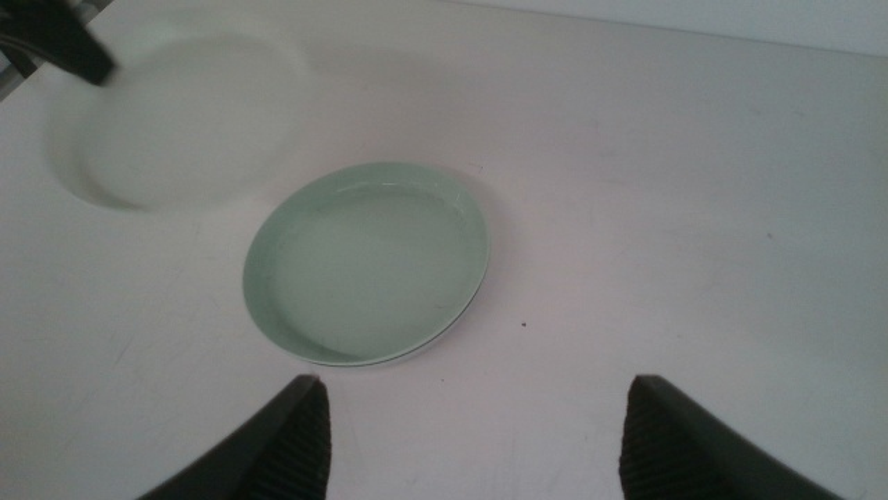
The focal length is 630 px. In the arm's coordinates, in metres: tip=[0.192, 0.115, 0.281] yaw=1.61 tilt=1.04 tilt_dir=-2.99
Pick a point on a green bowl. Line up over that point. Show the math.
Green bowl: at (369, 264)
Spot straight below the gripper: below the image
Offset right in the image ≈ -0.116 m
Offset up in the image ≈ 0.243 m
Image right, in the arm's axes = (cos(yaw), sin(yaw)) = (cos(1.61), sin(1.61)) = (-0.039, 0.999)
Image up, in the arm's axes = (-sin(yaw), cos(yaw)) = (-0.999, -0.039)
Move = offset right × image right + offset up × image up = -0.116 × (-0.039, 0.999) + 0.243 × (-0.999, -0.039) = (-0.238, -0.125) m
New position = tip + move = (0.192, 0.115) + (-0.238, -0.125) = (-0.046, -0.010) m
Length of the move = √((-0.238)² + (-0.125)²) = 0.269 m
Lined up to begin with (within 0.02 m)? 0.269 ≥ 0.02, so no
